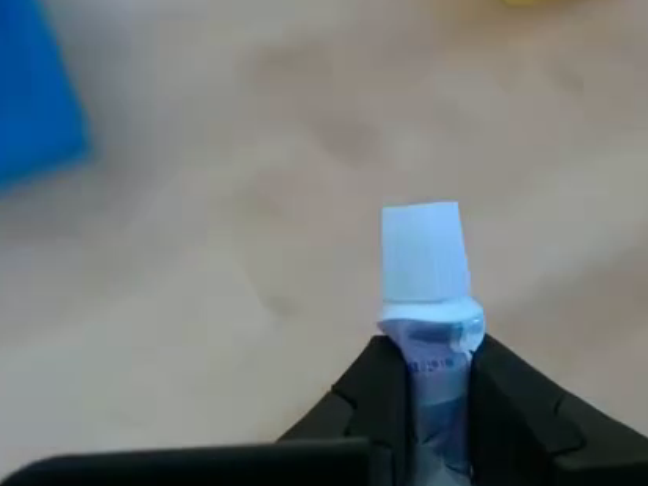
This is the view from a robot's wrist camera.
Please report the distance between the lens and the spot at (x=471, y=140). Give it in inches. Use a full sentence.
From the lens, the spot at (x=471, y=140) is about 11.2 inches away.
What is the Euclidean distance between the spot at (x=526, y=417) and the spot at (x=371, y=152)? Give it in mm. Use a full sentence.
The segment joining the spot at (x=526, y=417) and the spot at (x=371, y=152) has a length of 231 millimeters.
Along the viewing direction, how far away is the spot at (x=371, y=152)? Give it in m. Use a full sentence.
In this image, the depth of the spot at (x=371, y=152) is roughly 0.282 meters.
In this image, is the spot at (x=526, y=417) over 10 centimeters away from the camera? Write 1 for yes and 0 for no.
0
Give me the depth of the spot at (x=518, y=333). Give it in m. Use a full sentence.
Relative to the camera, the spot at (x=518, y=333) sits at a depth of 0.261 meters.
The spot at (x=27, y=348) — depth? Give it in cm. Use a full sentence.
From the viewpoint of this photo, the spot at (x=27, y=348) is 26.1 centimeters away.
